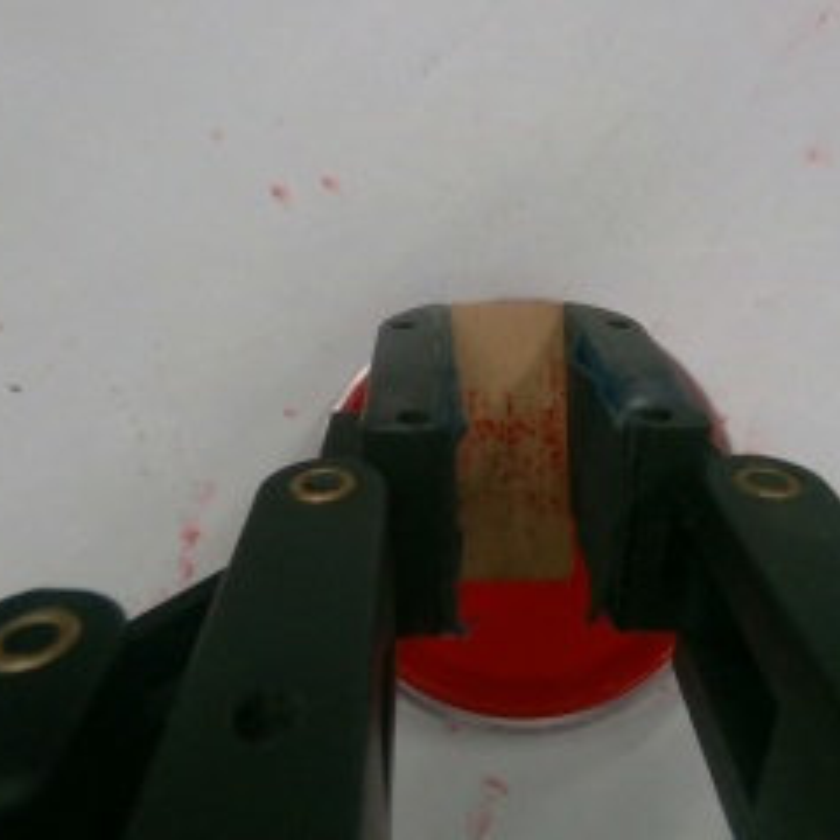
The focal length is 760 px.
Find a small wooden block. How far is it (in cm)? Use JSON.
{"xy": [512, 516], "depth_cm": 10.4}
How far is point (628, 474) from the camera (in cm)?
8.4
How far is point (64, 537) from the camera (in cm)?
15.9
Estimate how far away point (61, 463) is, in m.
0.163
